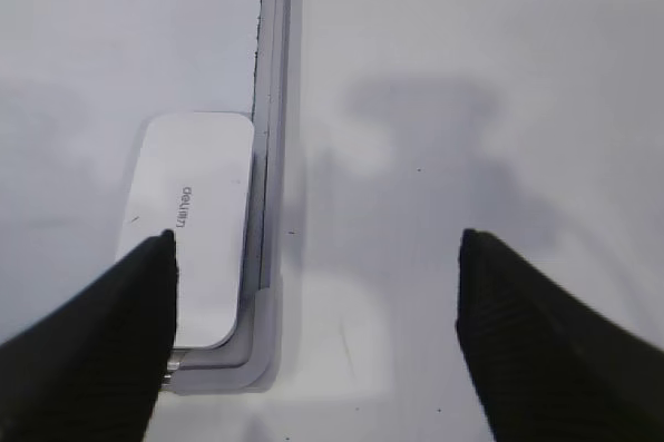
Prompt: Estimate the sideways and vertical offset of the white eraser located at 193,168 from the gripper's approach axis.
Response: 63 millimeters to the left, then 55 millimeters down

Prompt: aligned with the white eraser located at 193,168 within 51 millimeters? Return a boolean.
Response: false

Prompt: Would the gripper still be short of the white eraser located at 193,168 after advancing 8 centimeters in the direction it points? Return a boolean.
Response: true

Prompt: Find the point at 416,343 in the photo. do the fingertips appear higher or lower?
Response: higher

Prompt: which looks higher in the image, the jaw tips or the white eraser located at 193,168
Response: the white eraser located at 193,168

